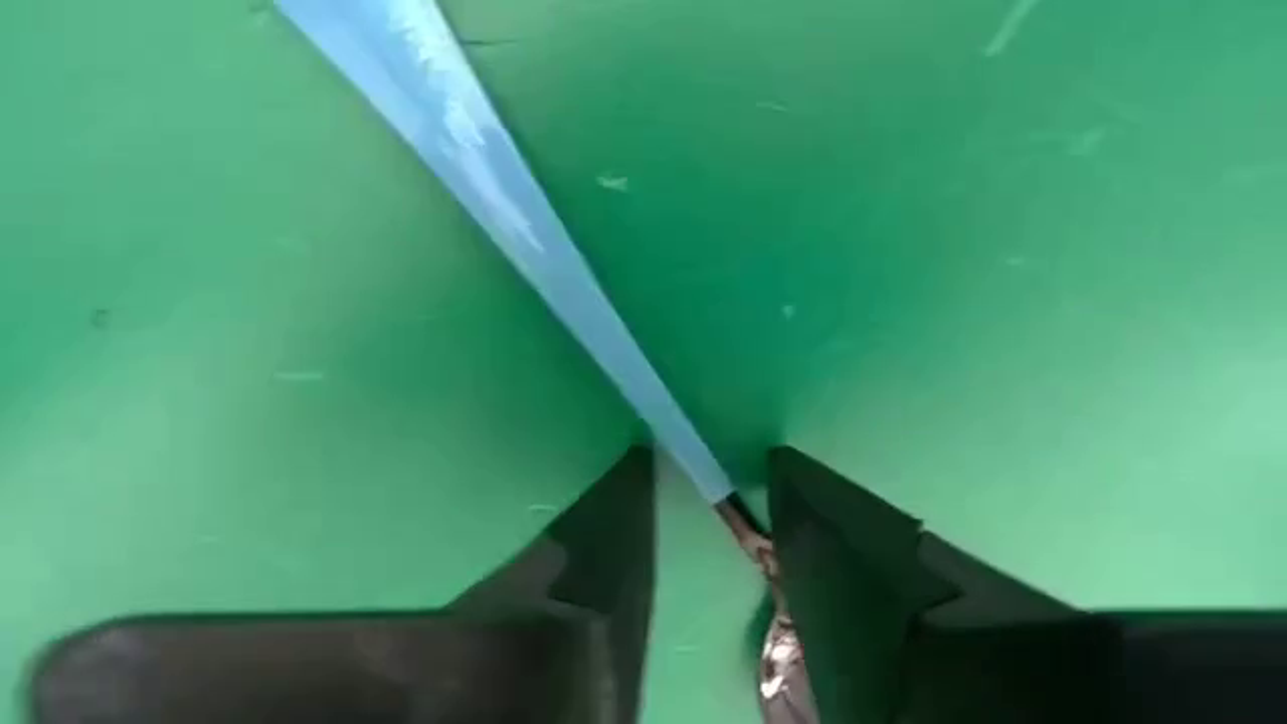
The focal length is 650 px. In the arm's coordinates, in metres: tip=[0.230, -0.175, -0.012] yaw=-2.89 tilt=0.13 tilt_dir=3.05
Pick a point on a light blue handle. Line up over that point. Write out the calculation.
Light blue handle: pixel (513, 210)
Spot straight below the gripper: (709, 481)
Error right in the picture: about -0.028 m
Error up in the picture: about 0.047 m
Picture right, in the arm's axes = (cos(yaw), sin(yaw)) = (cos(-2.89), sin(-2.89)) = (-0.969, -0.249)
Picture up, in the arm's axes = (-sin(yaw), cos(yaw)) = (0.249, -0.969)
Move = error right * picture right + error up * picture up = -0.028 * (-0.969, -0.249) + 0.047 * (0.249, -0.969) = (0.039, -0.039) m
New position = tip + move = (0.230, -0.175) + (0.039, -0.039) = (0.269, -0.214) m
Length of the move = sqrt(0.039^2 + (-0.039)^2) = 0.055 m
Lined up before moving (within 0.02 m)? 0.055 >= 0.02, so no
